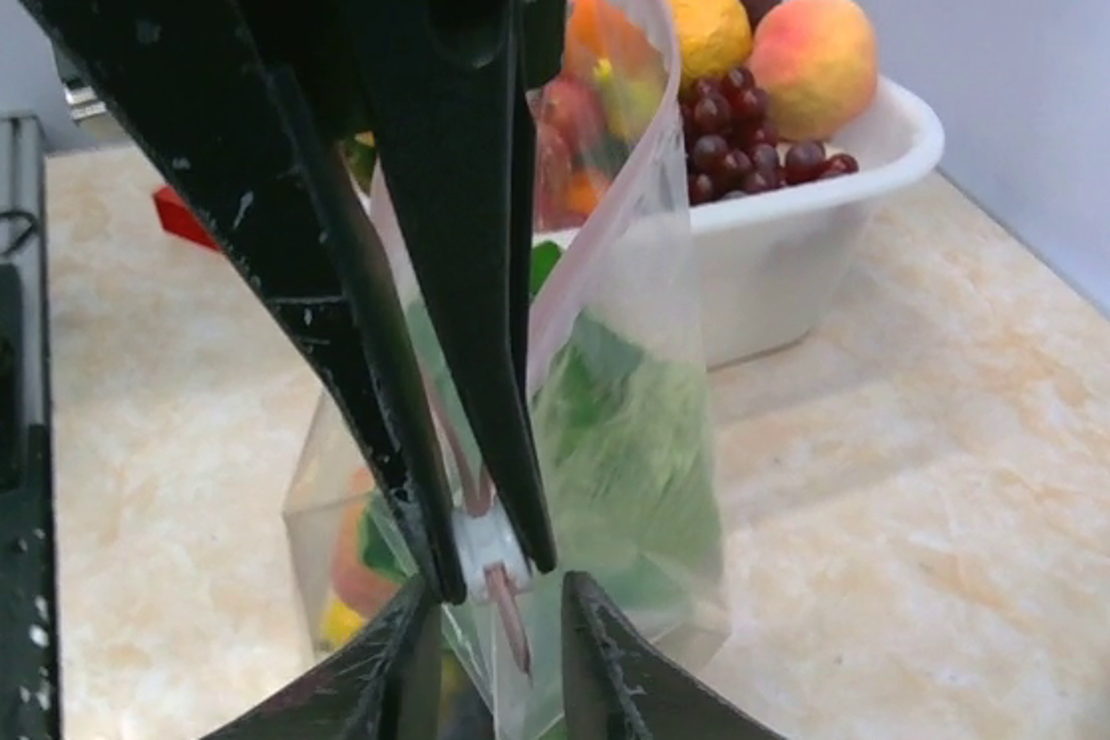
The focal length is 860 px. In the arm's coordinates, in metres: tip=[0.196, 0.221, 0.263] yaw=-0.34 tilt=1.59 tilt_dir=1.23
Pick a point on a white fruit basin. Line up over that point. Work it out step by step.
White fruit basin: at (780, 237)
Where the gripper would land: (502, 592)
Error right in the picture ~ 0.151 m
Error up in the picture ~ 0.310 m
Picture right, in the arm's axes = (cos(yaw), sin(yaw)) = (cos(-0.34), sin(-0.34)) = (0.943, -0.333)
Picture up, in the arm's axes = (-sin(yaw), cos(yaw)) = (0.333, 0.943)
Move = error right * picture right + error up * picture up = 0.151 * (0.943, -0.333) + 0.310 * (0.333, 0.943) = (0.246, 0.242) m
New position = tip + move = (0.196, 0.221) + (0.246, 0.242) = (0.442, 0.463) m
Distance to move = sqrt(0.246**2 + 0.242**2) = 0.345 m
Already lined up (within 0.02 m)? 0.345 >= 0.02, so no
